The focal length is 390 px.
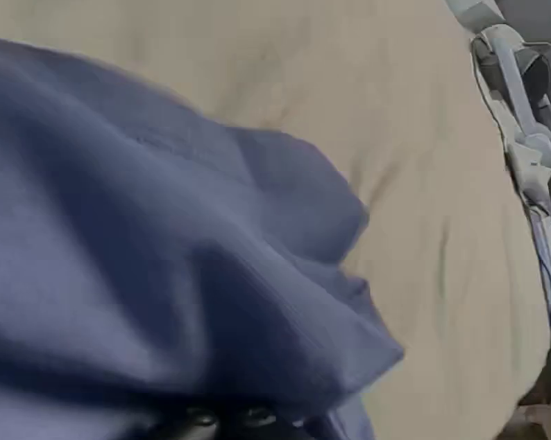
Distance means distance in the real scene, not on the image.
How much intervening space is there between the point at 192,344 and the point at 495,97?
62.2 cm

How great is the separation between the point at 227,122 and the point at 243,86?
0.022 m

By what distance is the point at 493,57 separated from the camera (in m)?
0.543

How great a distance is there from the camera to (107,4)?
10.8 cm

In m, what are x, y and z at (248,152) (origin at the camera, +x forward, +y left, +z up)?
(0.131, 0.009, 0.023)

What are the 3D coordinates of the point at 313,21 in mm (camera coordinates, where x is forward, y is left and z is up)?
(201, -23, 110)

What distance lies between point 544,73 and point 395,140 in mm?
561

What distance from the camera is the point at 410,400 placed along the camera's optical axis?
0.163 m

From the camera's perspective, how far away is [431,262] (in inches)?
8.16

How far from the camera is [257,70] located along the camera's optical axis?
5.97 inches

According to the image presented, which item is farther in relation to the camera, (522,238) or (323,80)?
(522,238)

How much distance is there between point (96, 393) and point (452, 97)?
1.254 ft

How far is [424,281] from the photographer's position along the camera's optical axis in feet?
0.642

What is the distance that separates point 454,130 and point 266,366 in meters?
0.296

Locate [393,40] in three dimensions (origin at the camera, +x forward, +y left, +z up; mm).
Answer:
(283, -95, 141)

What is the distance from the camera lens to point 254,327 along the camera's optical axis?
0.305 feet

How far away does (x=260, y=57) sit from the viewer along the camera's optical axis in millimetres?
156

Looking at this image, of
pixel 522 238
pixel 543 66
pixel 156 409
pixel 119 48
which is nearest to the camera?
pixel 156 409

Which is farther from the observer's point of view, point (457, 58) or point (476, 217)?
point (457, 58)

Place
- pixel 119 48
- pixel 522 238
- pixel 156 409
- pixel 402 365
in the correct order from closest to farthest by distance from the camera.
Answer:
pixel 156 409 → pixel 119 48 → pixel 402 365 → pixel 522 238

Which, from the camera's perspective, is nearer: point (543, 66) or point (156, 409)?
point (156, 409)

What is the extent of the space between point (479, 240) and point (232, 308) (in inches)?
9.89

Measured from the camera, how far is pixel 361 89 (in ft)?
0.693
